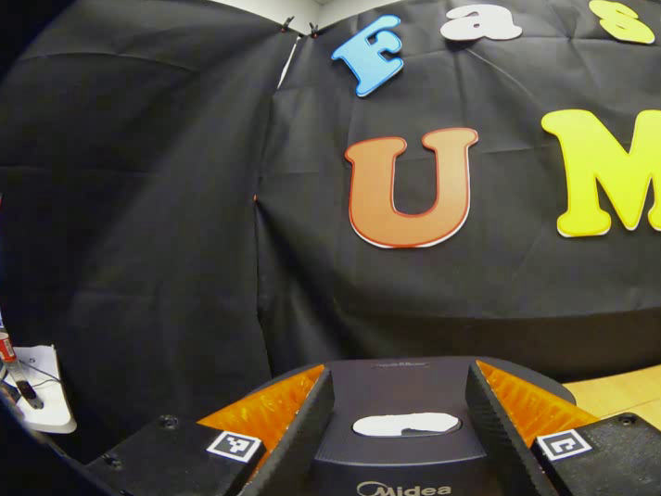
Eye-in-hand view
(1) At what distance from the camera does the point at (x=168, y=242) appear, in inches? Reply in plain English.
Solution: Around 26.5 inches.
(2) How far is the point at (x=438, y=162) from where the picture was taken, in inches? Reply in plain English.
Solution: The depth is 21.6 inches.
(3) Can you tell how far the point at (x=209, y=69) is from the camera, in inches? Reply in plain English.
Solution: 27.7 inches from the camera.
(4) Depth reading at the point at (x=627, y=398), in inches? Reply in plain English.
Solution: Approximately 9.4 inches.
